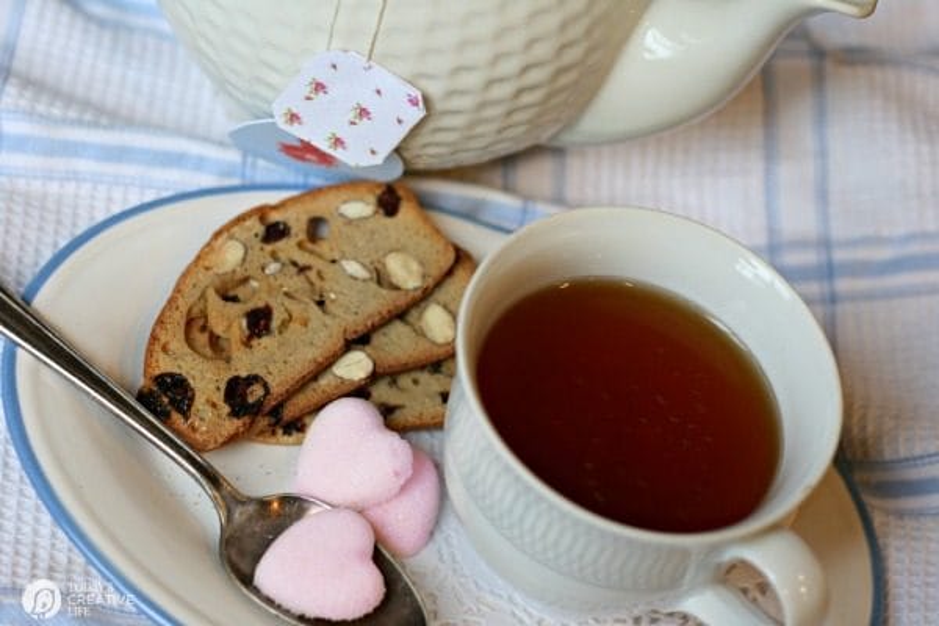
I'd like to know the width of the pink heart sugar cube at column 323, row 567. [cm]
My estimate is 2.7 centimetres.
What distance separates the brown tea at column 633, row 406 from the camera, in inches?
It's about 16.3 inches away.
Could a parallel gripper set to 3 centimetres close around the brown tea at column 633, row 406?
no
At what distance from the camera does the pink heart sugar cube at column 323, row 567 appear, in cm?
It's roughly 41.3 centimetres from the lens.
